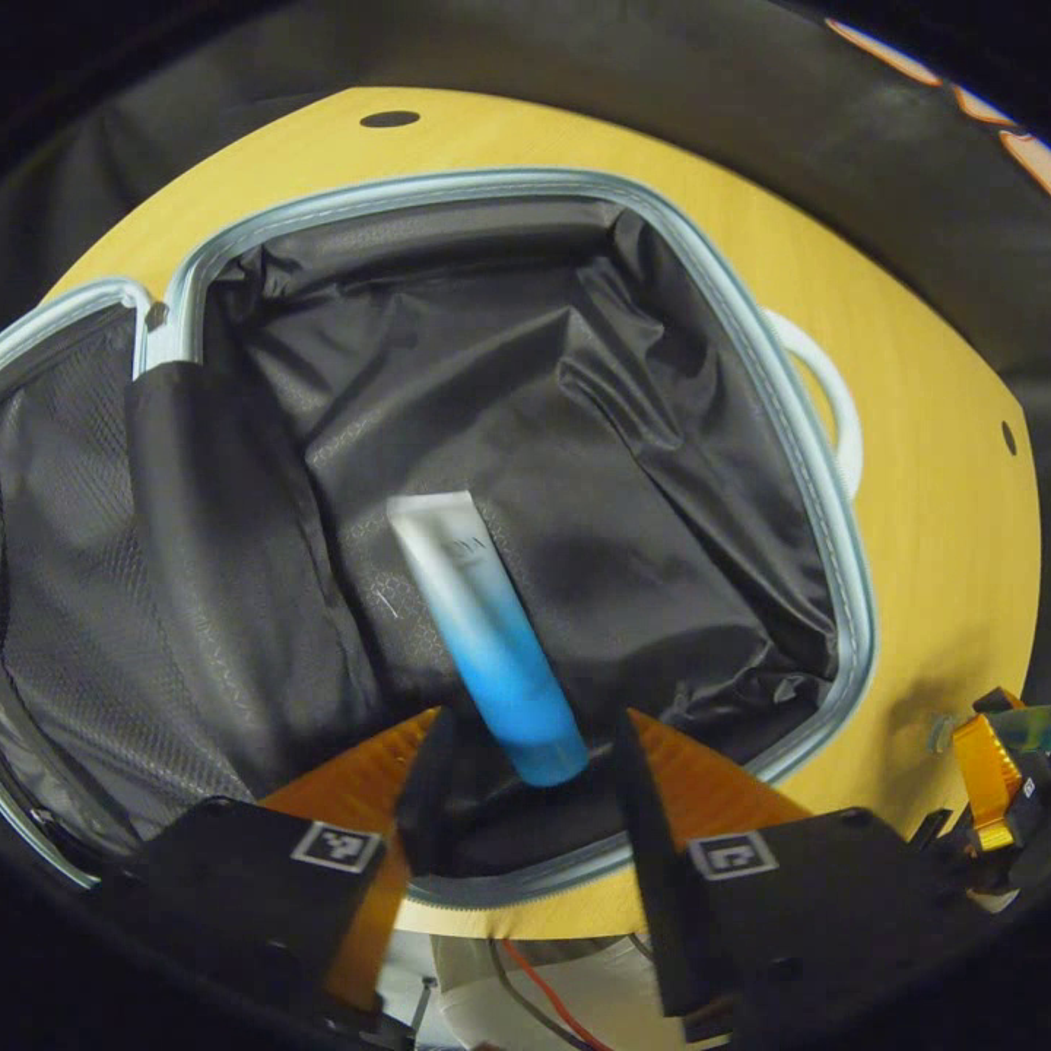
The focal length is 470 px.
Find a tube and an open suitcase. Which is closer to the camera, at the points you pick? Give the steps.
Tube: pixel (488, 628), depth ~ 16.3 cm
Open suitcase: pixel (634, 234), depth ~ 19.1 cm
Comparison: 16.3 < 19.1
Answer: tube
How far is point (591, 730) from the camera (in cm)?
18.5
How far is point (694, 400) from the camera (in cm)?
20.7
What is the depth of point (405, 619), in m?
0.174
